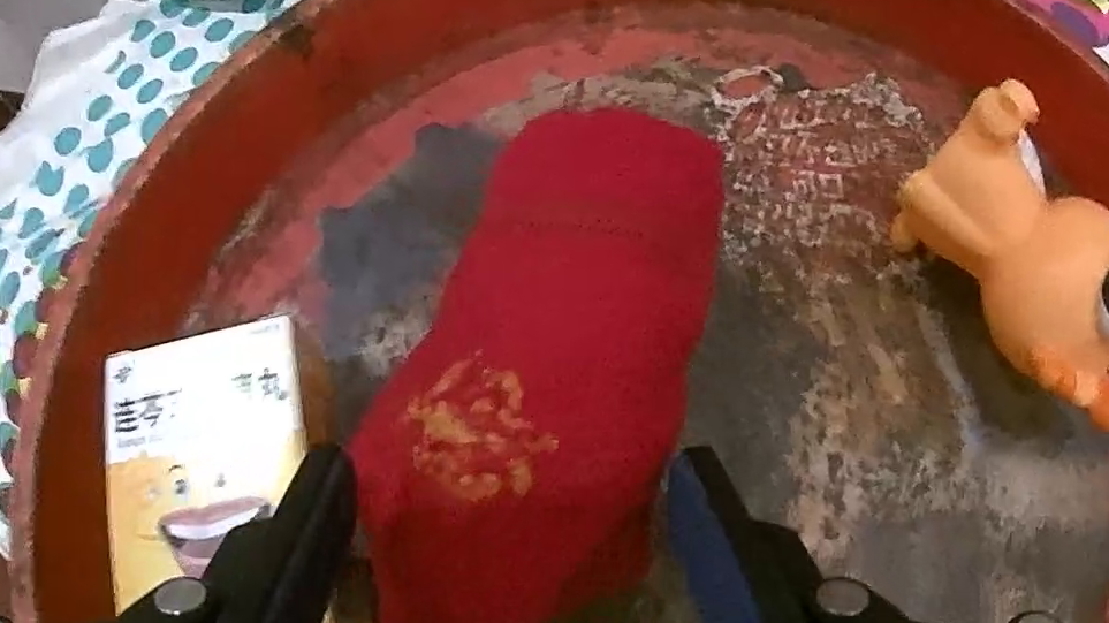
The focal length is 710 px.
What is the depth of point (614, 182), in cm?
12.9
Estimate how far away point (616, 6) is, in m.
0.212
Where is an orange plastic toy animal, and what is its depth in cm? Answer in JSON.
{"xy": [1062, 271], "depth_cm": 11.8}
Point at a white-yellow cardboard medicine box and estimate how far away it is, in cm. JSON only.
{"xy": [211, 422], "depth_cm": 13.9}
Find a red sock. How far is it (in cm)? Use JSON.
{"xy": [511, 453], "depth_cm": 11.1}
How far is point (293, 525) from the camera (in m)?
0.088
